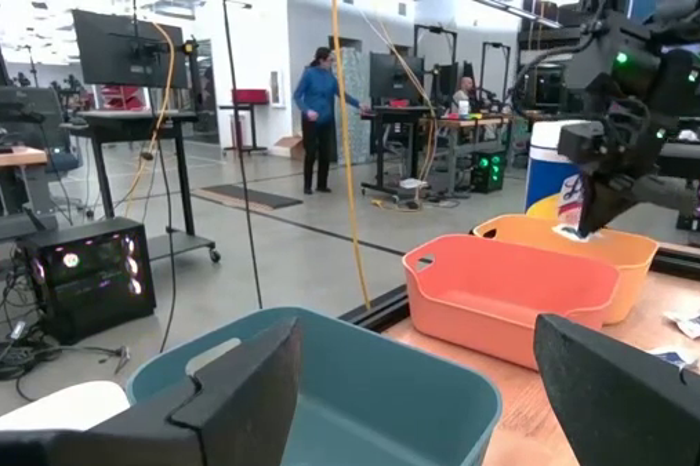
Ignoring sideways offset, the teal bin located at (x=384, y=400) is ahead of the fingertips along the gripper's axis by 0.171 metres.
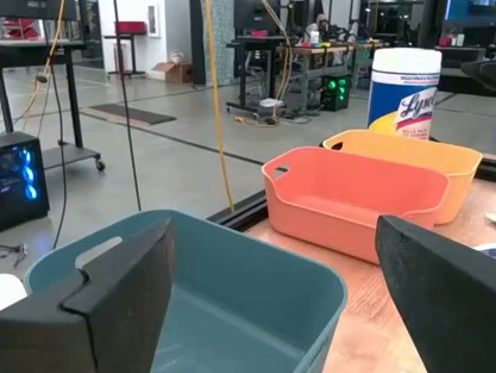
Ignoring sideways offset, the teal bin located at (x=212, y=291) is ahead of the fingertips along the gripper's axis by 0.189 metres.
